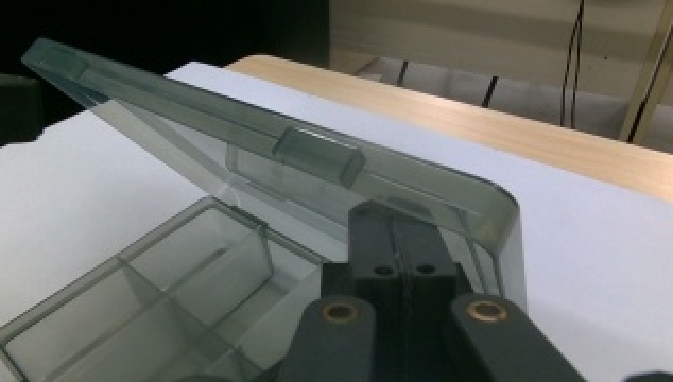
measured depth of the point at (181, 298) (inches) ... 8.9
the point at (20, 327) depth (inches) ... 8.3
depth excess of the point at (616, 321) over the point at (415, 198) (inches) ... 5.6
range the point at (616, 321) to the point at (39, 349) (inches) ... 11.1
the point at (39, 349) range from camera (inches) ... 7.9
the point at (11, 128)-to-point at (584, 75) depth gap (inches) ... 46.0
